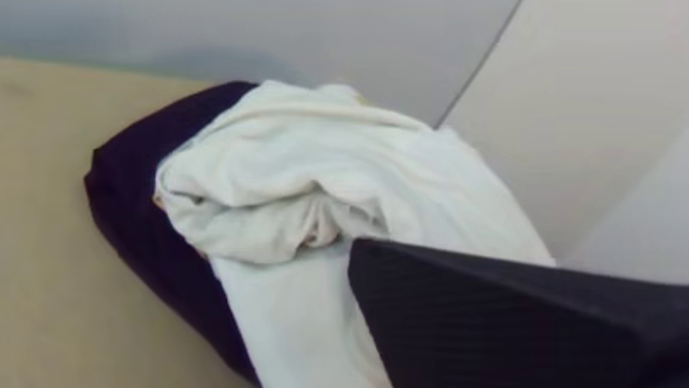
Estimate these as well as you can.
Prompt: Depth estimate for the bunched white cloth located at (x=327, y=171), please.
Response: 11.6 in

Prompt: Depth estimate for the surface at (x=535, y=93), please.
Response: 36.4 in

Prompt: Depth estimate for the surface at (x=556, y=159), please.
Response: 45.7 in

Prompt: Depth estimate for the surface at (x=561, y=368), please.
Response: 2.5 in

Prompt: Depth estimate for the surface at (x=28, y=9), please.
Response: 18.1 in

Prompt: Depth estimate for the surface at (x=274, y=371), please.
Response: 11.3 in

